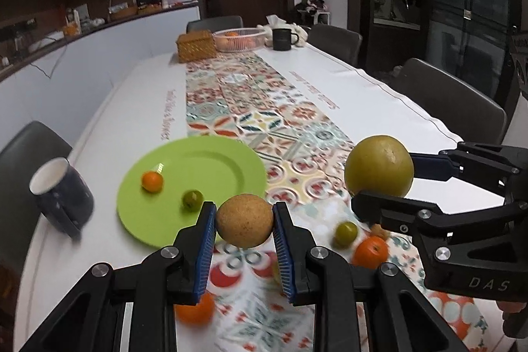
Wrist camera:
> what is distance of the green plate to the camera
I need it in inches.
14.3
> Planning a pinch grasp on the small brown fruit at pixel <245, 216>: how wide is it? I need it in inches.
1.1
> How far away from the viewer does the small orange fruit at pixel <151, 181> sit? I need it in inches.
12.4
